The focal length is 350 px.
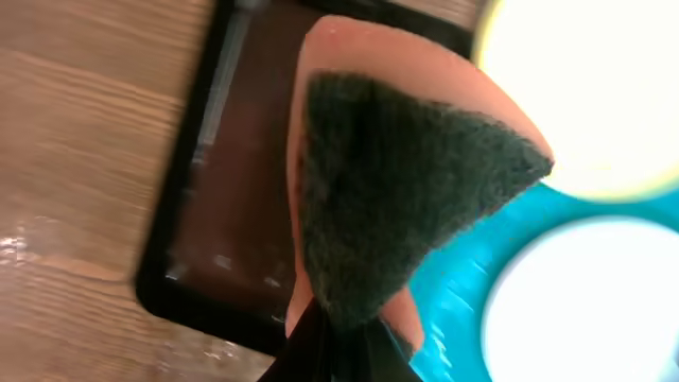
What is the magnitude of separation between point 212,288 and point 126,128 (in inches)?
5.99

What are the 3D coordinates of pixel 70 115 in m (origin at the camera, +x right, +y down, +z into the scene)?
(-0.226, -0.064, 0.285)

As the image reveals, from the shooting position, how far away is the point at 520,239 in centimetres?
28.1

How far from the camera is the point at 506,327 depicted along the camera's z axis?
290mm

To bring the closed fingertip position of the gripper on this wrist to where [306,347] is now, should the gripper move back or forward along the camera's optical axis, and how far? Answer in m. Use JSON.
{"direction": "back", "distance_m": 0.030}

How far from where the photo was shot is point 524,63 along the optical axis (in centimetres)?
25.8

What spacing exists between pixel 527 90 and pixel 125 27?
321 mm

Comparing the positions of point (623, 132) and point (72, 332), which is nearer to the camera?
point (623, 132)

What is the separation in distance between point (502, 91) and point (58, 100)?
35.8 cm

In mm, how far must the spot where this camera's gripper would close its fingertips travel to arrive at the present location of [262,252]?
208

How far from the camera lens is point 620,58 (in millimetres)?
256

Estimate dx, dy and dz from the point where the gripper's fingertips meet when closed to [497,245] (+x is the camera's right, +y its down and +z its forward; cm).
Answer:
(12.9, 1.1, 18.7)

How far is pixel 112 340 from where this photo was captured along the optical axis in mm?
311

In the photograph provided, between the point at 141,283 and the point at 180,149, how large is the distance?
0.403ft

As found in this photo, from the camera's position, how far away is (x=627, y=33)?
0.25 m

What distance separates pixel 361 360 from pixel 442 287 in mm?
248

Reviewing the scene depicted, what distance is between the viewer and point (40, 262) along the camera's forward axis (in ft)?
1.00

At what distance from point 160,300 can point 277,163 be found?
15.9cm

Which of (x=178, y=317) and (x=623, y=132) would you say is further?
(x=178, y=317)

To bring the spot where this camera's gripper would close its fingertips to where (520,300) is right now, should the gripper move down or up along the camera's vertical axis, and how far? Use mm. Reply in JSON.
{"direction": "down", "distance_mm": 58}

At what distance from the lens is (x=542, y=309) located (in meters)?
0.29

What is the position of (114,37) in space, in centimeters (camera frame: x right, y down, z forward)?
(-18.3, -12.4, 27.5)

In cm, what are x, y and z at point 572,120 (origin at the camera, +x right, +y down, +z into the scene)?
(17.9, -5.5, 26.4)

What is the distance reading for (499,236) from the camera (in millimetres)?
281
